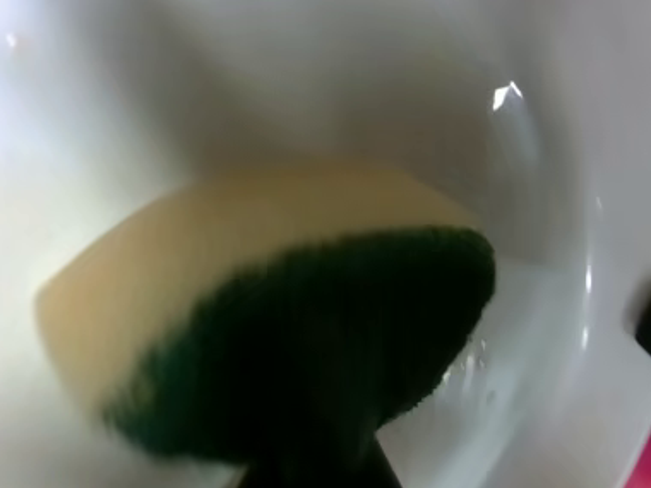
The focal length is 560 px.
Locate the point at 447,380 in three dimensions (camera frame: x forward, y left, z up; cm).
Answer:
(11.5, -2.5, -2.9)

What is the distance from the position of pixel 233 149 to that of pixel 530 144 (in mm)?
55

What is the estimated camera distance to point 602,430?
150 millimetres

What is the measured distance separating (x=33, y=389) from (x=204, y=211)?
0.115 ft

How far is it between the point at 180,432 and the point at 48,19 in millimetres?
60

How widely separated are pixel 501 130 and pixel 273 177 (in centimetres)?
4.3

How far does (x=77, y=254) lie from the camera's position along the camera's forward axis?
7.6 cm

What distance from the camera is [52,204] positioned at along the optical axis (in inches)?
2.87

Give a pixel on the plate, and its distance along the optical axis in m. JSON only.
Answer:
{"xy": [579, 154], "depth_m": 0.111}

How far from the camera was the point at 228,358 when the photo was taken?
0.261 feet

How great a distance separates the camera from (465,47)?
8.9 centimetres

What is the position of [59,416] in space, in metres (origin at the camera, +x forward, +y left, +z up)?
(0.080, 0.039, -0.025)

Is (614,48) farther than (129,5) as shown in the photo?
Yes

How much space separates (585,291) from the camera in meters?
0.13

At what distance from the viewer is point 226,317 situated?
0.261 feet

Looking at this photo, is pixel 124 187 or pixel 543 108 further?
pixel 543 108

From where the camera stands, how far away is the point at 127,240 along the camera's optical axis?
77 millimetres

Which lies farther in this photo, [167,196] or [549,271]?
[549,271]
